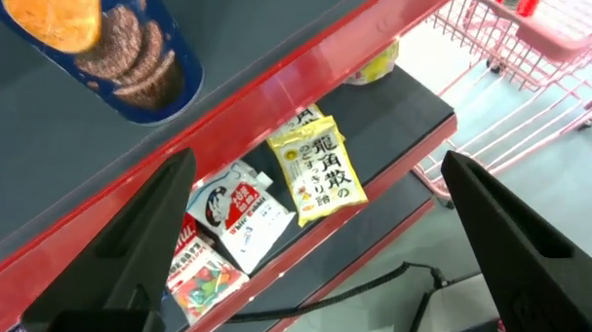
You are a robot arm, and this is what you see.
> Let me know the depth of the shelf at (268, 96).
8.8 inches
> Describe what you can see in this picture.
Between your two black gripper fingers are dark shelves with red edges holding several colourful packets and a dark blue container, with a wire shopping basket or cart on the pale floor at the upper right.
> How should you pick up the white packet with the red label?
Pinch it gently by an edge and lift it slowly, since the packaging looks soft and could crumple or tear.
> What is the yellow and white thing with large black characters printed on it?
It is a small packet, probably of a packaged food or similar product.
